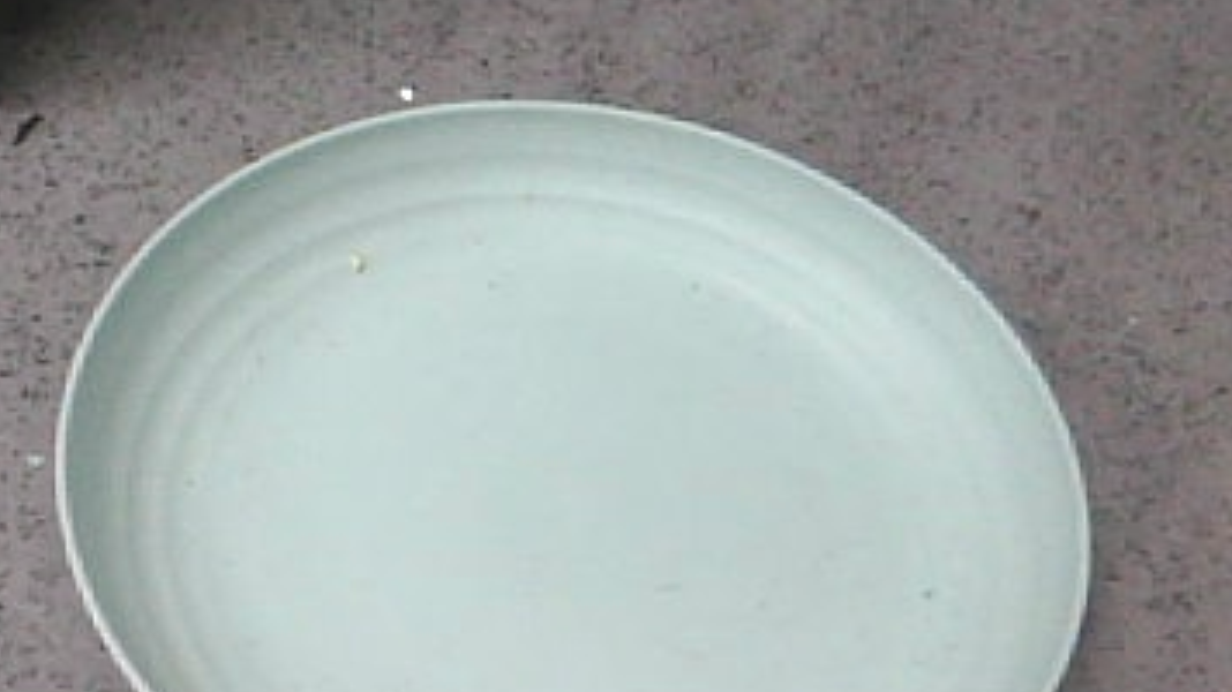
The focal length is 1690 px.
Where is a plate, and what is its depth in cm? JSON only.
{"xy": [565, 493], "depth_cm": 35.9}
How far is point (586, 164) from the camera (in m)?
0.403
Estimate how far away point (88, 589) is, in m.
0.306
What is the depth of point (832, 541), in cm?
35.7
